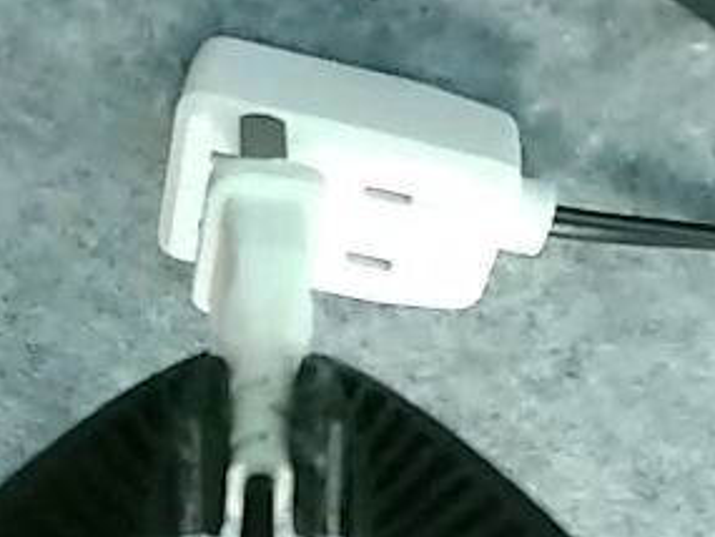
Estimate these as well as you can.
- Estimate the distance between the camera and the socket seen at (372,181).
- 155 mm.
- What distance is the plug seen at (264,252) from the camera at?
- 132 mm.
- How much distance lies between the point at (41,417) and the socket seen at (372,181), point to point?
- 98 mm.
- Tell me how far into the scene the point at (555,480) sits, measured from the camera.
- 216 mm.
